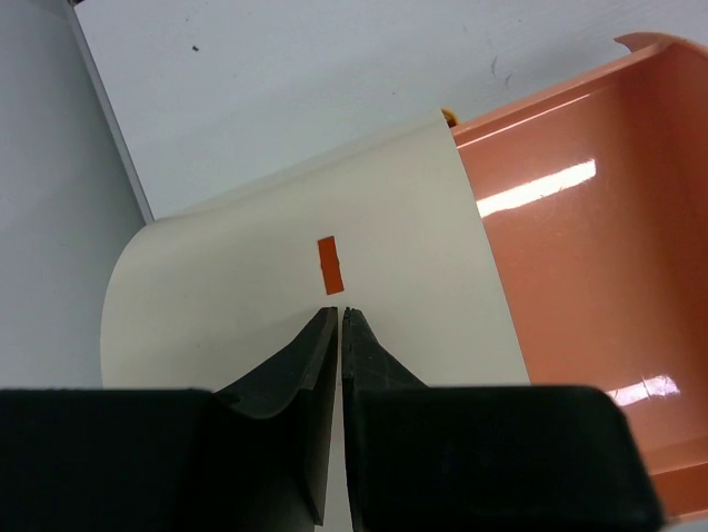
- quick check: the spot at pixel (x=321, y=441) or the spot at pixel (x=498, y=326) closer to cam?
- The spot at pixel (x=321, y=441), by the look of it.
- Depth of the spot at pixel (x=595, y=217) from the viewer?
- I'd say 19.6 centimeters.
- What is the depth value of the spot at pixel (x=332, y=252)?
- Close to 16.1 centimeters.
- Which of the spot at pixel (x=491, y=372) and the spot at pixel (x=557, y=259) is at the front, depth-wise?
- It's the spot at pixel (x=491, y=372).
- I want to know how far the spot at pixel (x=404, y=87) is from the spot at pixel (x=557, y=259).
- About 23.5 centimeters.
